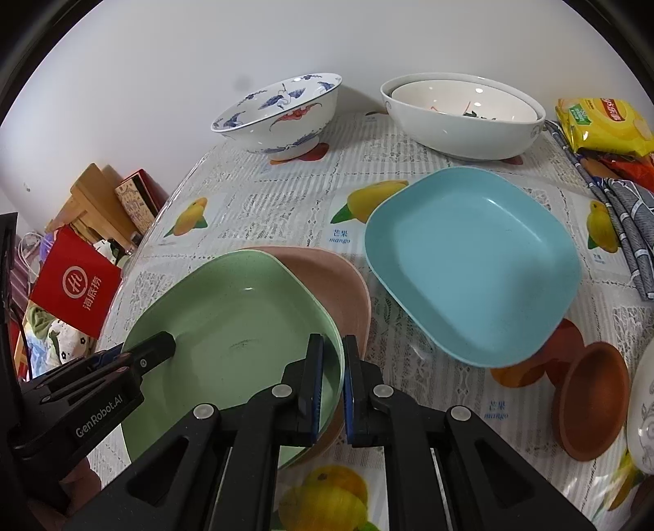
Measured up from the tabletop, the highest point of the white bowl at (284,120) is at 7.9cm.
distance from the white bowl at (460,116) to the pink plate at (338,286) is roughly 17.2cm
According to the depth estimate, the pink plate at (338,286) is 15.8cm from the camera.
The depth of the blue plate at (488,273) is 15.1cm.
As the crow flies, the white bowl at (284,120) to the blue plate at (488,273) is 23.4cm.
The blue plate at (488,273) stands 2.6cm high.
